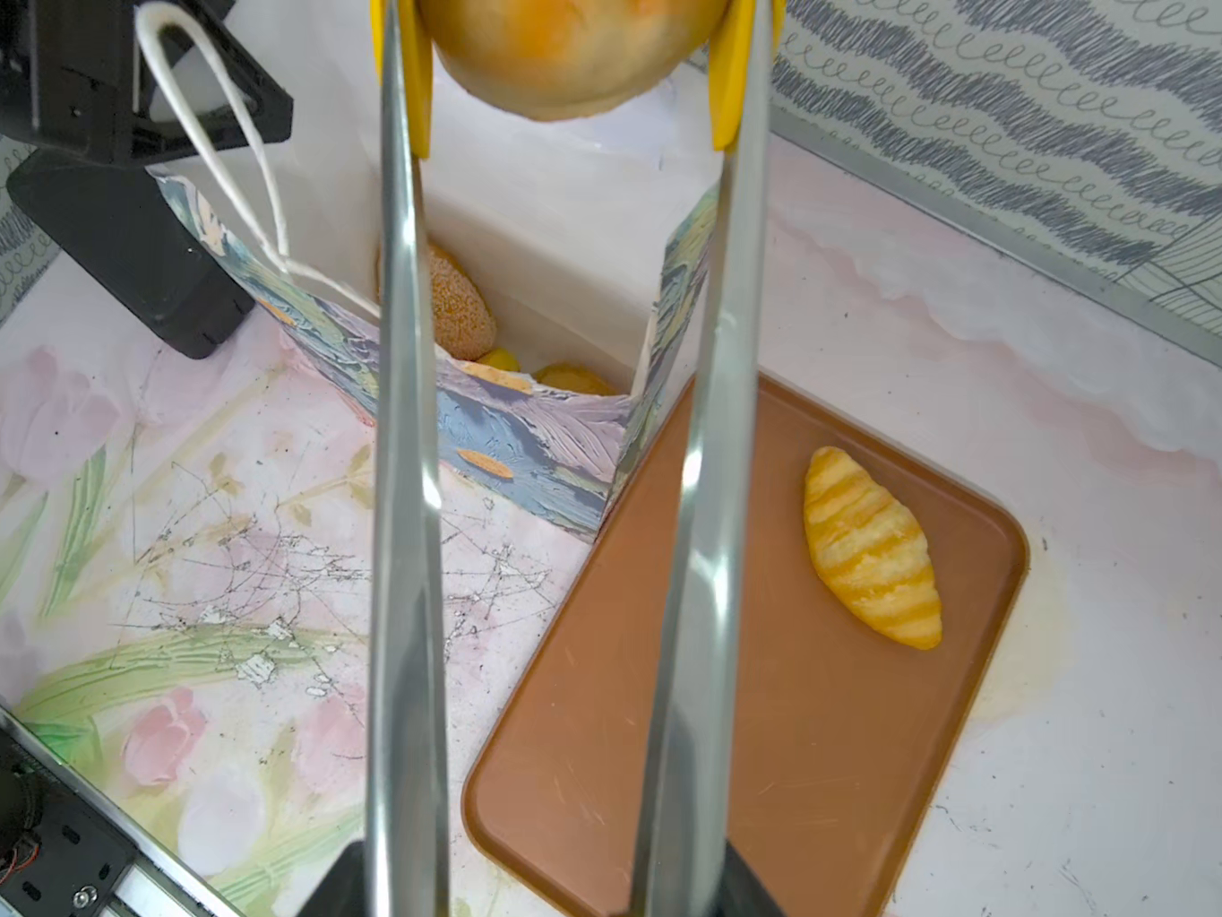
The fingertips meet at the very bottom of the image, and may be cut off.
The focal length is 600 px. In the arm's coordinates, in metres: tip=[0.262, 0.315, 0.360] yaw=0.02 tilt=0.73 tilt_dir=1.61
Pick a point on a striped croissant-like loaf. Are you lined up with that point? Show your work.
Striped croissant-like loaf: at (868, 543)
Spot straight below the gripper: (539, 740)
Offset right in the picture ≈ 0.215 m
Offset up in the picture ≈ 0.120 m
Picture right, in the arm's axes = (cos(yaw), sin(yaw)) = (cos(0.02), sin(0.02)) = (1.000, 0.020)
Picture up, in the arm's axes = (-sin(yaw), cos(yaw)) = (-0.020, 1.000)
Move = offset right * picture right + offset up * picture up = 0.215 * (1.000, 0.020) + 0.120 * (-0.020, 1.000) = (0.213, 0.124) m
Goal = tip + move = (0.262, 0.315) + (0.213, 0.124) = (0.475, 0.439) m
Length of the move = sqrt(0.213^2 + 0.124^2) = 0.246 m
Lined up (within 0.02 m)? 0.246 >= 0.02, so no
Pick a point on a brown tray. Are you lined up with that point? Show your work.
Brown tray: at (850, 719)
Spot straight below the gripper: (539, 740)
Offset right in the picture ≈ 0.215 m
Offset up in the picture ≈ 0.016 m
Picture right, in the arm's axes = (cos(yaw), sin(yaw)) = (cos(0.02), sin(0.02)) = (1.000, 0.020)
Picture up, in the arm's axes = (-sin(yaw), cos(yaw)) = (-0.020, 1.000)
Move = offset right * picture right + offset up * picture up = 0.215 * (1.000, 0.020) + 0.016 * (-0.020, 1.000) = (0.215, 0.020) m
Goal = tip + move = (0.262, 0.315) + (0.215, 0.020) = (0.477, 0.335) m
Length of the move = sqrt(0.215^2 + 0.020^2) = 0.216 m
Lined up (within 0.02 m)? 0.216 >= 0.02, so no
